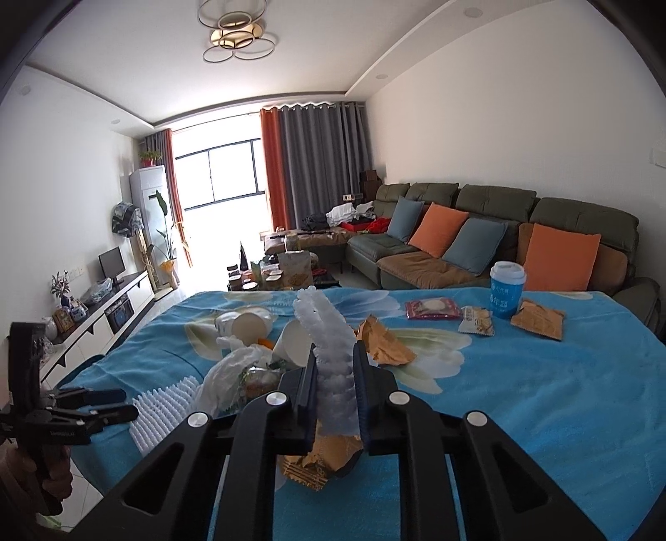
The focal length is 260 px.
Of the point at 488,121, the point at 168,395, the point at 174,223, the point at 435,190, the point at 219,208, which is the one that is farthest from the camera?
the point at 219,208

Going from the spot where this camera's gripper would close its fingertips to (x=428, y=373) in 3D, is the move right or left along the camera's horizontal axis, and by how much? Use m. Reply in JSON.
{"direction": "right", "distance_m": 0.099}

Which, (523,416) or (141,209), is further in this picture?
(141,209)

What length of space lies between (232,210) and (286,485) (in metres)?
4.154

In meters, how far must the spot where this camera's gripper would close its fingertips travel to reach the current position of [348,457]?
0.072

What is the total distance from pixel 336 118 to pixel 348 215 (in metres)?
1.761

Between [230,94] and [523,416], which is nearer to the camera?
[523,416]

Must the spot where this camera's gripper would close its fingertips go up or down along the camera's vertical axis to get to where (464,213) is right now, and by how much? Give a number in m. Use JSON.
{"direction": "up", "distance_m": 0.553}

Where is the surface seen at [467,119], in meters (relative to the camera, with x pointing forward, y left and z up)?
(1.605, -1.112, 1.427)

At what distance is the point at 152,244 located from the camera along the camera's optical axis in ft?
8.968

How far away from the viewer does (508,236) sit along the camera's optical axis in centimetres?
122.8

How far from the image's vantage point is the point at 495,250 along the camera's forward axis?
1268 millimetres

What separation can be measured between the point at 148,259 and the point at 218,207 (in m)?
1.449

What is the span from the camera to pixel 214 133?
313.9 cm

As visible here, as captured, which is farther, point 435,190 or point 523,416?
point 435,190

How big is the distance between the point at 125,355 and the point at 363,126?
164.63 inches

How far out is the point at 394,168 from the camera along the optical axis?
3.050 meters

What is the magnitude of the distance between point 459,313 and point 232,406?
12.72 inches

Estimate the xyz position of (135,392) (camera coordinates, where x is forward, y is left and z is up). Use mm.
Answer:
(233, 257, -134)

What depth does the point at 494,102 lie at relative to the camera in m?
1.257

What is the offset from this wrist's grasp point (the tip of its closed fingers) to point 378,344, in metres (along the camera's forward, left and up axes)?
(0.164, -0.049, -0.029)

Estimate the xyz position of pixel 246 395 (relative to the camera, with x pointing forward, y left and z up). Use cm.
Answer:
(19.6, 7.6, -9.2)

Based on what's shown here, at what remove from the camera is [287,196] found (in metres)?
3.568

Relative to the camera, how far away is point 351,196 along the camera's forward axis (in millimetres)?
3517

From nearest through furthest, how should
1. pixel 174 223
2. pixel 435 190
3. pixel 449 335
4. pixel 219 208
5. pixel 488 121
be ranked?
pixel 449 335
pixel 488 121
pixel 435 190
pixel 174 223
pixel 219 208

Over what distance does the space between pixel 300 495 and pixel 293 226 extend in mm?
3781

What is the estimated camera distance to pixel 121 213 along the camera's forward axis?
2.224 meters
